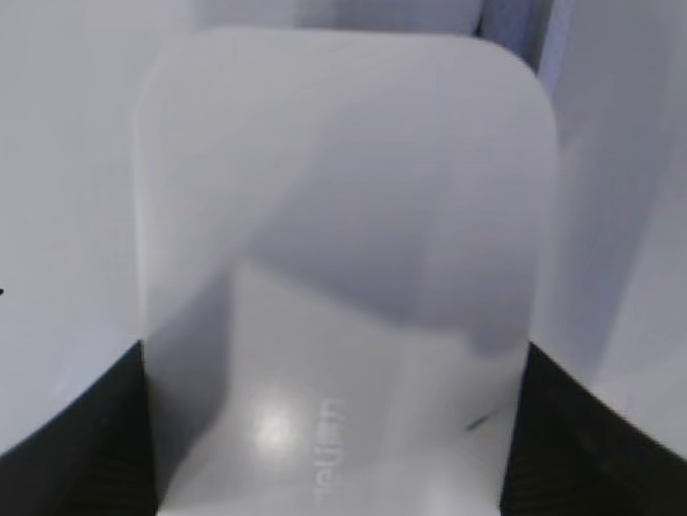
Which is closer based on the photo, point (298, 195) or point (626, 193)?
point (298, 195)

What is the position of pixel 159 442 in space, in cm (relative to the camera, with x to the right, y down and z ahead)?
(-3.0, 3.0, 10.4)

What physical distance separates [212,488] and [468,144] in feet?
0.230

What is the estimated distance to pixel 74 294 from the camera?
152 mm

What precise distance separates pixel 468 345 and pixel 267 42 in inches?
2.14

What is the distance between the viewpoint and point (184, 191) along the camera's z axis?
0.297 ft

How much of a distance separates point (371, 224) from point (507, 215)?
0.066 feet

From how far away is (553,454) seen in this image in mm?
90

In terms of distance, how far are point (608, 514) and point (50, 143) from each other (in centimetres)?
12.7

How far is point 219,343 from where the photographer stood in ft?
0.322

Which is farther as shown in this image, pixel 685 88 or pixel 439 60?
pixel 685 88

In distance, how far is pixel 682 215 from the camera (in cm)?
15.1

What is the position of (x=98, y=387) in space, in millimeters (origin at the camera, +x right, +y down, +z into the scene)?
(-37, 20, 96)

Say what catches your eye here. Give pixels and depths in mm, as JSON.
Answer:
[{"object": "eraser", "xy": [344, 240], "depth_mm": 93}]

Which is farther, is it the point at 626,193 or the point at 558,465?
the point at 626,193

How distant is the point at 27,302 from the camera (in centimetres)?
15.4

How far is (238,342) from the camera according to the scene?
9.8 centimetres

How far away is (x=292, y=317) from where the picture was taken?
0.097 m
